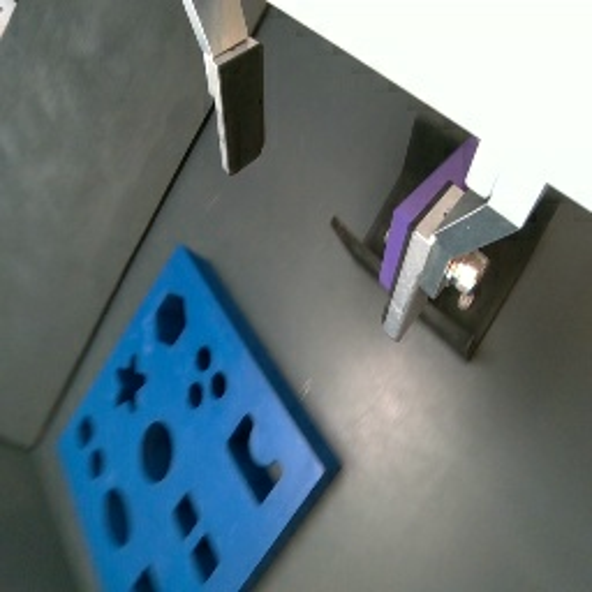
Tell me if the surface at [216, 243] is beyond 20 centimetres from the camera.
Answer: Yes.
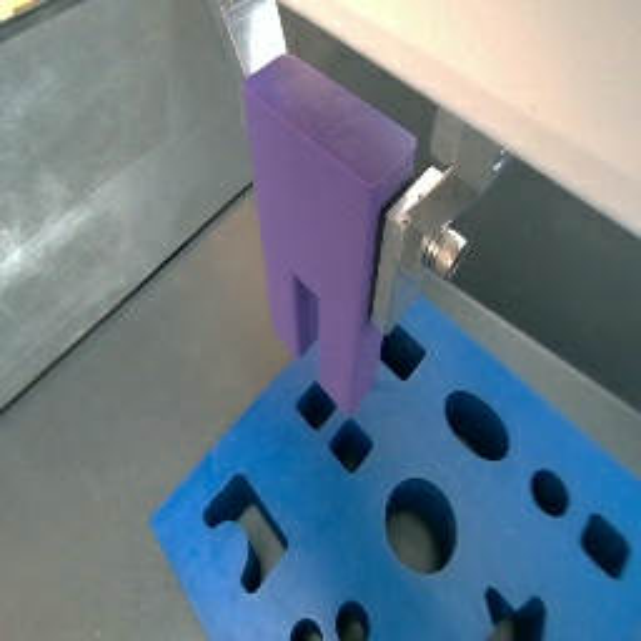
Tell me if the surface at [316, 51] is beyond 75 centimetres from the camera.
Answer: No.
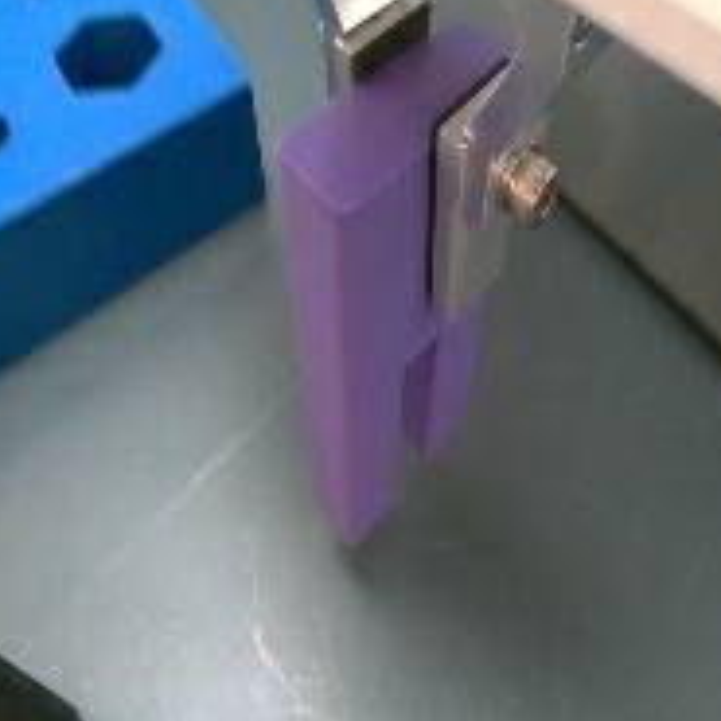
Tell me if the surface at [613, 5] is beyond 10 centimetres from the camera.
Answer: No.
